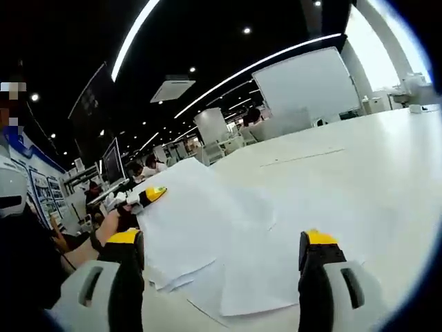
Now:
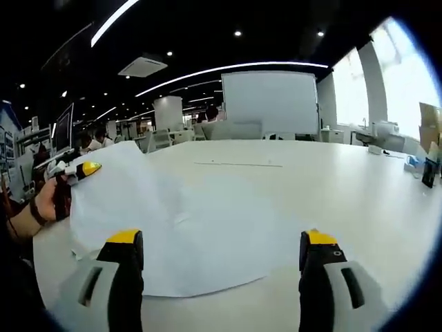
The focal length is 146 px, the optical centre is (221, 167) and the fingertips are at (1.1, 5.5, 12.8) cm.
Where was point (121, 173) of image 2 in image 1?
[191, 191]
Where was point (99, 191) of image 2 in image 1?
[168, 214]
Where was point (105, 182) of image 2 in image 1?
[174, 204]
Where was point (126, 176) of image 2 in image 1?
[198, 194]
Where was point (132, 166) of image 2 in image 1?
[200, 182]
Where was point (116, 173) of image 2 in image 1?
[184, 192]
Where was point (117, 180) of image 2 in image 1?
[189, 199]
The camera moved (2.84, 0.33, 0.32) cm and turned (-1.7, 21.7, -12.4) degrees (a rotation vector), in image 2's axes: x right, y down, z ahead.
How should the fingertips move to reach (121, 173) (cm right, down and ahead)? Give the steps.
In image 1: (191, 191)
Lens distortion: too large to triangulate
Estimated depth ≈ 24.9 cm
Right of the camera ≈ -20.7 cm
Down from the camera ≈ 1.1 cm
From the fingertips = (right, down, depth) − fingertips = (-20.7, 1.1, 24.9) − (1.1, 5.5, 12.8) = (-21.8, -4.4, 12.1) cm
Would closing now pinch that exact spot? no
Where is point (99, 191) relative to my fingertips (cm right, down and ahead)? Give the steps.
In image 1: (168, 214)
Lens distortion: too large to triangulate
Estimated depth ≈ 20.5 cm
Right of the camera ≈ -23.7 cm
Down from the camera ≈ 4.5 cm
From the fingertips = (right, down, depth) − fingertips = (-23.7, 4.5, 20.5) − (1.1, 5.5, 12.8) = (-24.8, -1.0, 7.7) cm
Would closing now pinch that exact spot? no
